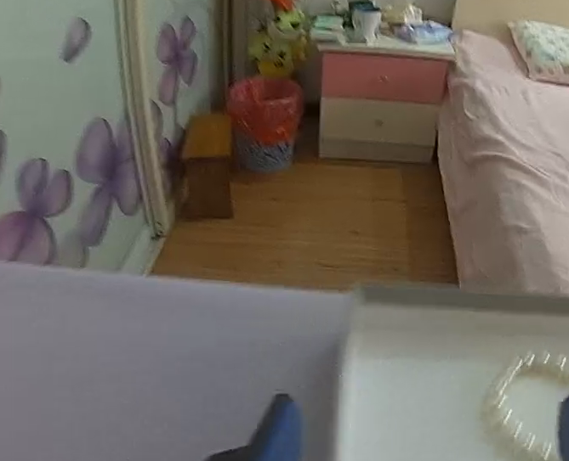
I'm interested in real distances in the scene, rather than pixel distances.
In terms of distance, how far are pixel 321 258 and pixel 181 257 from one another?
41.4cm

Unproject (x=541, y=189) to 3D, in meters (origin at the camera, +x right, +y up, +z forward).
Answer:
(0.523, 0.092, 0.983)

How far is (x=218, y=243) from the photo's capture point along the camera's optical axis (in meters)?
1.58

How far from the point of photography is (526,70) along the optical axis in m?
1.55

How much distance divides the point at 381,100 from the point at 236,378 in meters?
1.65

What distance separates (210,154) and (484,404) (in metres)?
1.42

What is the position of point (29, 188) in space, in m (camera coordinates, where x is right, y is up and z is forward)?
(-0.513, 0.091, 0.947)

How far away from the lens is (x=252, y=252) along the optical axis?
5.036 feet

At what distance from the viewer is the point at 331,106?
1836 mm

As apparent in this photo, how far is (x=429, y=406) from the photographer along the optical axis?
24.6 cm

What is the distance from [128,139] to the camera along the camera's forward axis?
1.38 metres

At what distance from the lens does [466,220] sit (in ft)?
4.15

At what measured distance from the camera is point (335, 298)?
0.32 meters

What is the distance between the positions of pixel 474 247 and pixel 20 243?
98.6cm

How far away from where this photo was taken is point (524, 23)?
167.3 centimetres

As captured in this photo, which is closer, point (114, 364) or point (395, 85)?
point (114, 364)

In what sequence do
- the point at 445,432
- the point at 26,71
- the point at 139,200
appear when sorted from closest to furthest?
1. the point at 445,432
2. the point at 26,71
3. the point at 139,200

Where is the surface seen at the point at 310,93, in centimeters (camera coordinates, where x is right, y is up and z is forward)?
(8.5, 52.5, 197.3)

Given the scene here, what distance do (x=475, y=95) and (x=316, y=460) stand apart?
139.3 centimetres

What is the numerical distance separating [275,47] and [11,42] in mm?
1205

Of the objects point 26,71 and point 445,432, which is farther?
point 26,71

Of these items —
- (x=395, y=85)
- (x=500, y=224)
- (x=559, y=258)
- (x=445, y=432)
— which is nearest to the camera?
(x=445, y=432)

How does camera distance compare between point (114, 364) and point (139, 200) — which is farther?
point (139, 200)
